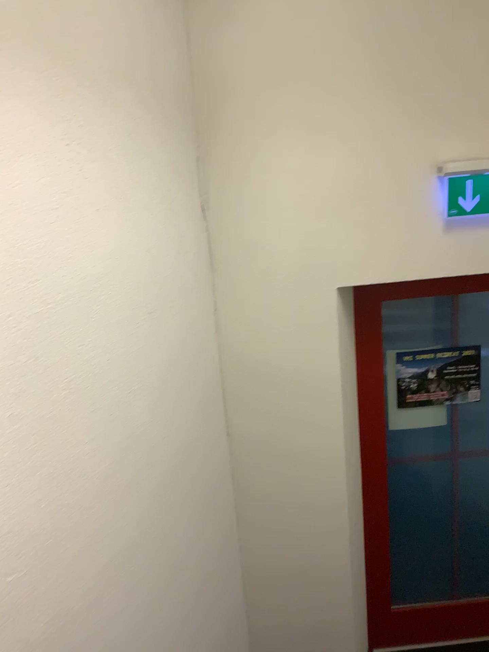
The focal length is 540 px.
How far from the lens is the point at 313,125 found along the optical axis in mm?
2102

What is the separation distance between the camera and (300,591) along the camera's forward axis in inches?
99.3

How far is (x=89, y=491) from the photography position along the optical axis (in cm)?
147

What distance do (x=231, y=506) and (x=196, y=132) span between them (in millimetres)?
1598

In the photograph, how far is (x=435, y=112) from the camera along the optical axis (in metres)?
2.11

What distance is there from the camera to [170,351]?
194 centimetres

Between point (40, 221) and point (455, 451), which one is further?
point (455, 451)

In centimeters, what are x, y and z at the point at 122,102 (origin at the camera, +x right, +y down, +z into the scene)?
(-37, -65, 163)

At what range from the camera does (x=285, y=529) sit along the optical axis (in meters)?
2.46

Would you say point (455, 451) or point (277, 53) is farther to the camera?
point (455, 451)

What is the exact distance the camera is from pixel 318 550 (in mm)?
2475

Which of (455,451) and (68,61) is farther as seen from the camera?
(455,451)

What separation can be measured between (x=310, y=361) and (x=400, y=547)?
1.48 m

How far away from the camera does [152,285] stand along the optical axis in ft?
5.96

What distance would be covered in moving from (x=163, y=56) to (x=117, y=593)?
1742 mm

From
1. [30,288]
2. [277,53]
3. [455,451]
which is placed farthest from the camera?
[455,451]

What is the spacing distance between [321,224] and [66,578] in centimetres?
152

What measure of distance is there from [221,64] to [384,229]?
900mm

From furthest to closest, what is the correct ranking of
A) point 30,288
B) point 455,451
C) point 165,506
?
point 455,451 → point 165,506 → point 30,288

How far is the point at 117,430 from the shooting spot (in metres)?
1.61

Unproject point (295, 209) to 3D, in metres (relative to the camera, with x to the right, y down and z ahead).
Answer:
(0.21, -0.44, 2.17)

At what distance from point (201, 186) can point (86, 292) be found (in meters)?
0.83

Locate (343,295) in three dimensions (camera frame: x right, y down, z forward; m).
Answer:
(0.46, -0.11, 2.46)
